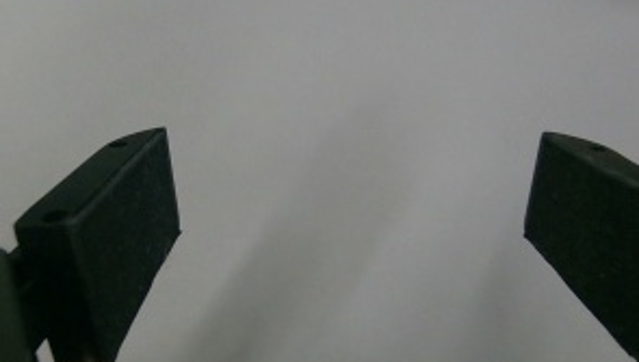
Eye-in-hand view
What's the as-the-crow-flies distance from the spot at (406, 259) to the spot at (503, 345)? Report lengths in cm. 4.0 centimeters.
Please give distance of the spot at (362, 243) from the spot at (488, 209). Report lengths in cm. 4.5 centimeters.
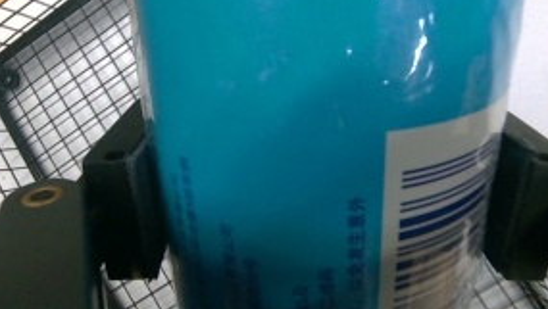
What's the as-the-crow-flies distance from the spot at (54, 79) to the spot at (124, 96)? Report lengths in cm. 4.6 centimeters.
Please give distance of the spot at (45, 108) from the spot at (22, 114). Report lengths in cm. 1.6 centimeters.
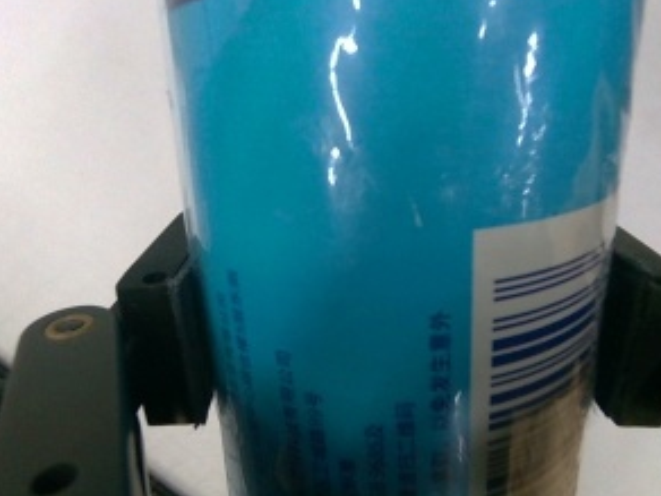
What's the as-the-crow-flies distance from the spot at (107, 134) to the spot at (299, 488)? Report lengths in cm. 19.5 centimeters.
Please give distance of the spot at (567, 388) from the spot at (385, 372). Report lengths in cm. 2.9 centimeters.
